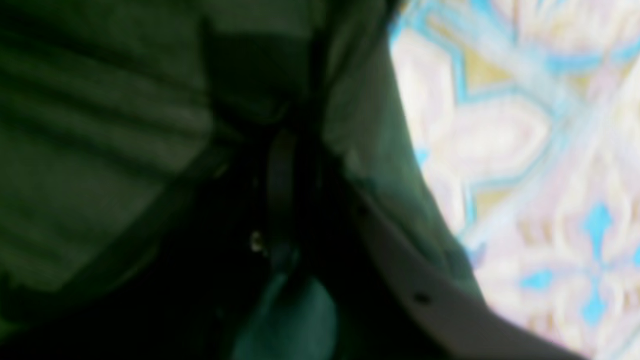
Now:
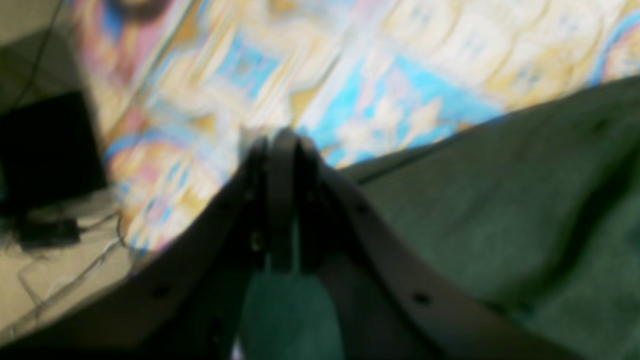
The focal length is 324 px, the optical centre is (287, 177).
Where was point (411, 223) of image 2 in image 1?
[208, 126]
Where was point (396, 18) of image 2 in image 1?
out of view
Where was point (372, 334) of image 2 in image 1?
on the gripper
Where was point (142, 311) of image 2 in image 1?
on the gripper
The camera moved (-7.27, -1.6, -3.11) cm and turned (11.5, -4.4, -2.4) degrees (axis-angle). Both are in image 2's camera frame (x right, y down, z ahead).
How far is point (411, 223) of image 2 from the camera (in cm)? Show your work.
Match in image 1: (208, 126)
Lens distortion: small
Corrected for the turn = (208, 126) rotated by (-11.5, 4.4, 2.4) degrees = (236, 189)
Parallax in x = 236 - 411 = -175 px
Pixels from centre = 236 - 287 = -51 px
Depth = (focal length * move right - pixels from centre * move ahead) / parallax = (324 * (-7.27) - (-51) * (-3.11)) / (-175) = (-2355.48 - 158.61) / (-175) = -2514.09 / (-175) = 14.4 cm
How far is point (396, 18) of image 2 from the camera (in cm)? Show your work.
Match in image 1: out of view, so can't triangulate
Estimated depth: about 14.4 cm
